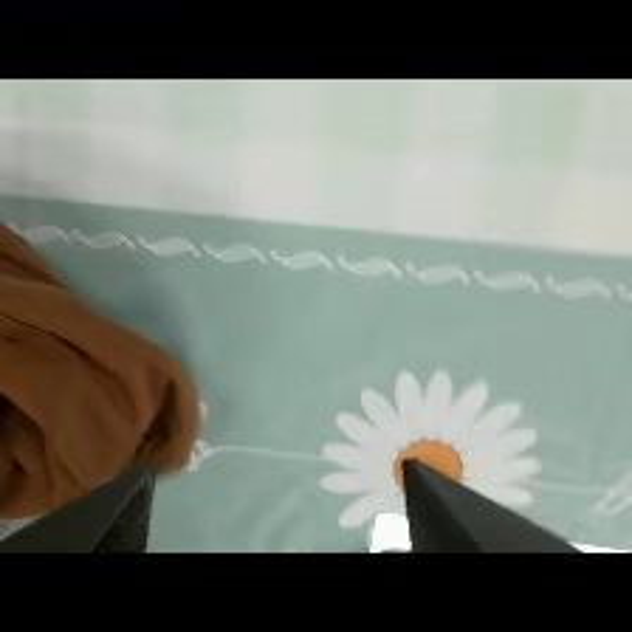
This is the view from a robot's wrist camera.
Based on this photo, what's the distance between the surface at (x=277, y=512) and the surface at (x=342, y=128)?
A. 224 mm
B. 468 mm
A

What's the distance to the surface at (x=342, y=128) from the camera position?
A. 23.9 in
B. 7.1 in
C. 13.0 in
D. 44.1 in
C

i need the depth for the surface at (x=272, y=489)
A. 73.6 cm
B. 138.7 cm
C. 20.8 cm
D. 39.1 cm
D

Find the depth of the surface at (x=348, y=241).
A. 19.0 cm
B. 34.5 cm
B

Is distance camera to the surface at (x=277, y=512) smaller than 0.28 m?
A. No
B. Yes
A

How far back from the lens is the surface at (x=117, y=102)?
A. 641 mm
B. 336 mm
B

